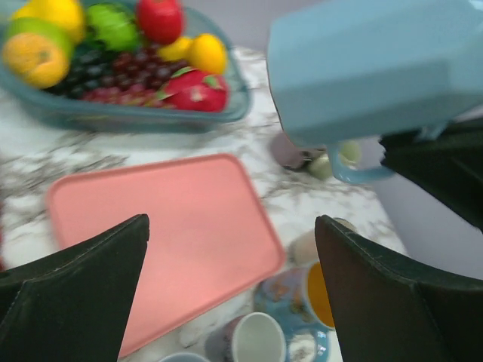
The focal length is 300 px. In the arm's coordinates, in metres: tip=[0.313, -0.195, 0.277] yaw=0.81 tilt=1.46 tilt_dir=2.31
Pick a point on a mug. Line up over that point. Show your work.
Mug: at (250, 338)
Spot straight below the gripper: (119, 305)
Error right in the picture ≈ 0.145 m
Error up in the picture ≈ -0.033 m
Picture right, in the arm's axes = (cos(yaw), sin(yaw)) = (cos(0.81), sin(0.81)) = (0.689, 0.724)
Picture up, in the arm's axes = (-sin(yaw), cos(yaw)) = (-0.724, 0.689)
Move = error right × picture right + error up × picture up = 0.145 × (0.689, 0.724) + (-0.033) × (-0.724, 0.689) = (0.124, 0.082) m
Target = tip + move = (0.313, -0.195) + (0.124, 0.082) = (0.437, -0.113) m
Distance to move = √(0.124² + 0.082²) = 0.149 m
Lined up to begin with (within 0.02 m)? 0.149 ≥ 0.02, so no
